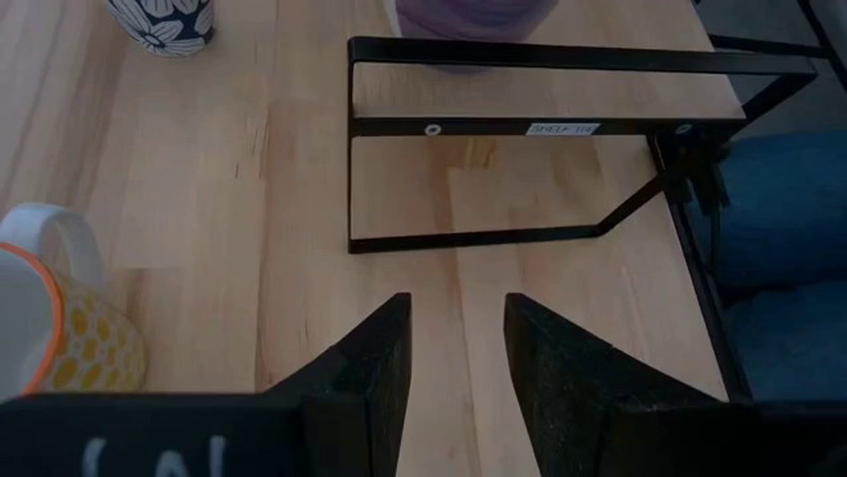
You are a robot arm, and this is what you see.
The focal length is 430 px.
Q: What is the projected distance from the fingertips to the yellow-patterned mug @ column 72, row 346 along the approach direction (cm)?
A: Close to 5.0 cm.
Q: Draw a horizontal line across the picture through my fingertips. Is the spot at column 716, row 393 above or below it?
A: In the picture, the spot at column 716, row 393 is below the fingertips.
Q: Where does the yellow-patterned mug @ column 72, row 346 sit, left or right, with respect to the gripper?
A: It's left for the yellow-patterned mug @ column 72, row 346.
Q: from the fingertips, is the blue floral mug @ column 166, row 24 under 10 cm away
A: nope
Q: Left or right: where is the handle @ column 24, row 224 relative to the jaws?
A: Left, judging by the image.
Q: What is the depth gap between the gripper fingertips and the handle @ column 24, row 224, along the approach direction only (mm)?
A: 82 mm or so.
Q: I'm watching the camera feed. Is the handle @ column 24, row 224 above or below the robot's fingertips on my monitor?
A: The handle @ column 24, row 224 appears above the robot's fingertips in the image.
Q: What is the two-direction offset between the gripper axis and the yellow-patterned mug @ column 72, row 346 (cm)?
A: You'd move 15.4 cm left and 4.2 cm down.
